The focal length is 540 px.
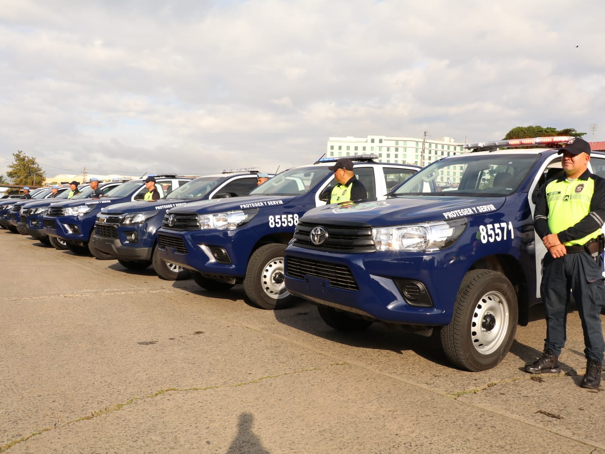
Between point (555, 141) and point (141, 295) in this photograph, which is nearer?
point (555, 141)

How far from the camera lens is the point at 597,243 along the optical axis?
395 centimetres

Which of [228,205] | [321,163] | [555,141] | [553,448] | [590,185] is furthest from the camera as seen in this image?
[321,163]

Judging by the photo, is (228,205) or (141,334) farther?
(228,205)

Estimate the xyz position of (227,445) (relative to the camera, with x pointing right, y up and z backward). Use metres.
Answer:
(-0.41, -1.19, -2.96)

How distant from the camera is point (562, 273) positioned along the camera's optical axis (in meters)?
4.02

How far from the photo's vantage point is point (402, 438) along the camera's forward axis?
10.0 feet

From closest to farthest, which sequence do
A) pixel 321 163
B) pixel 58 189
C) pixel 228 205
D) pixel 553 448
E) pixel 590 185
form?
1. pixel 553 448
2. pixel 590 185
3. pixel 228 205
4. pixel 321 163
5. pixel 58 189

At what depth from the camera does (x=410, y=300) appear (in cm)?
398

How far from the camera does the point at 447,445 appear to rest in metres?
2.97

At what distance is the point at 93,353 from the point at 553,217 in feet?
12.6

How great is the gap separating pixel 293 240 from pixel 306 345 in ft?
3.17

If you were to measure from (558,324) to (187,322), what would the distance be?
3585mm

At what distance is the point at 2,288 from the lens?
25.0 feet

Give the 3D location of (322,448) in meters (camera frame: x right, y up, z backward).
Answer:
(0.11, -1.20, -2.93)

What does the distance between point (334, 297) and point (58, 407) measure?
206cm

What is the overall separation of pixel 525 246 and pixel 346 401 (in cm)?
201

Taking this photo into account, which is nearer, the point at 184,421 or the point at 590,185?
the point at 184,421

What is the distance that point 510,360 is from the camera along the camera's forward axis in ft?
15.0

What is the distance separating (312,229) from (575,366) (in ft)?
8.02

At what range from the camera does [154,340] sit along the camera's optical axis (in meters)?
5.03

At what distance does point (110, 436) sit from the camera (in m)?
3.05

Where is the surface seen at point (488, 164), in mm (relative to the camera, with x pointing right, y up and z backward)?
(1821, 615, -5267)
